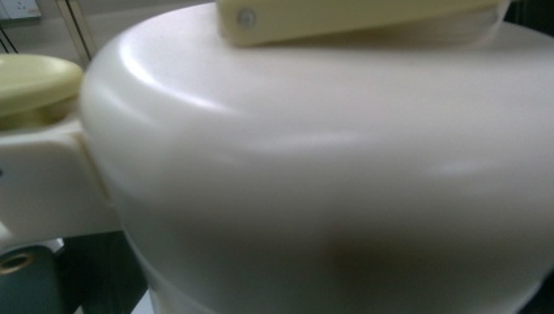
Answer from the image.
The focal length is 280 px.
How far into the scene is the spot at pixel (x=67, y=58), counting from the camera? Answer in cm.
107.3 centimetres.

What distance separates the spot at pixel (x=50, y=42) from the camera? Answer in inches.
40.1 inches.

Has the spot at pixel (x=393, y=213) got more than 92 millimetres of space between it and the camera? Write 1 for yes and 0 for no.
0

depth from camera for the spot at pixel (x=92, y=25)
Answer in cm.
108.5 centimetres.

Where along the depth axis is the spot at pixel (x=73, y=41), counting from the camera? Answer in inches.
42.0 inches.

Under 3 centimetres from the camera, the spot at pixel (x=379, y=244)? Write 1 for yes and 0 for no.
0

